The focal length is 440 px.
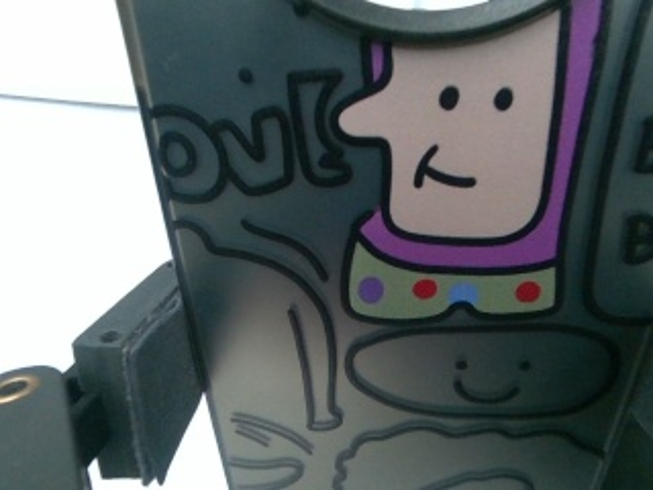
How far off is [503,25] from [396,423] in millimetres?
61

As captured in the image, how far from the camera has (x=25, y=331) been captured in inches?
6.90

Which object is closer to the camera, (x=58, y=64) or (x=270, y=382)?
(x=270, y=382)

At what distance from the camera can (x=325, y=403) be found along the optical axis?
0.240 ft

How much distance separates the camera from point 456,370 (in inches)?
2.68

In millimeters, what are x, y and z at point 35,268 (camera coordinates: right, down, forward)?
(-121, 10, 192)

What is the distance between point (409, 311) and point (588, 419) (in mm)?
37

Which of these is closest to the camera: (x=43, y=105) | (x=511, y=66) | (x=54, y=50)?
(x=511, y=66)

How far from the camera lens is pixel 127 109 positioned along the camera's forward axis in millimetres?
254

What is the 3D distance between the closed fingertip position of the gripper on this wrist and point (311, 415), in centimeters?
4.8

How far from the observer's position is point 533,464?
0.250ft

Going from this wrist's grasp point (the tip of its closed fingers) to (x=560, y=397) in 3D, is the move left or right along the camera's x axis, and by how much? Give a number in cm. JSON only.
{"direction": "right", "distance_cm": 2.0}

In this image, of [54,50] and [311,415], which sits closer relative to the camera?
[311,415]

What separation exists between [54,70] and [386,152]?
11.25 inches

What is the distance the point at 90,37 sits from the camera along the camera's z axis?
29.1 centimetres

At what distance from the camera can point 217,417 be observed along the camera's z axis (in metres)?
0.079

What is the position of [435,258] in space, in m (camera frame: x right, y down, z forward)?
(0.015, 0.002, 0.060)

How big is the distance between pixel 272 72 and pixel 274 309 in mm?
33

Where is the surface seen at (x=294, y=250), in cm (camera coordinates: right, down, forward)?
(-0.4, 0.1, 6.2)

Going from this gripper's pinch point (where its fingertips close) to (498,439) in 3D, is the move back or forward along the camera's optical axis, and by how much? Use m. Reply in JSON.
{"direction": "back", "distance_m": 0.039}

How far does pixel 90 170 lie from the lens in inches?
8.90

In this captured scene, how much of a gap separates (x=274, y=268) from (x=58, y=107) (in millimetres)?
249

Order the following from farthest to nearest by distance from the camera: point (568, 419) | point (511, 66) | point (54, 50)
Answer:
point (54, 50)
point (568, 419)
point (511, 66)

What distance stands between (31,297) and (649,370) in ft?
0.676

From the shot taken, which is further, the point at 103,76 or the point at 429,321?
the point at 103,76

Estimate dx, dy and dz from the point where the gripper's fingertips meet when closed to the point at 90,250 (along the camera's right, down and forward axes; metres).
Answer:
(-0.119, -0.005, 0.085)

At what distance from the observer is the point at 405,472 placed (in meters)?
0.080
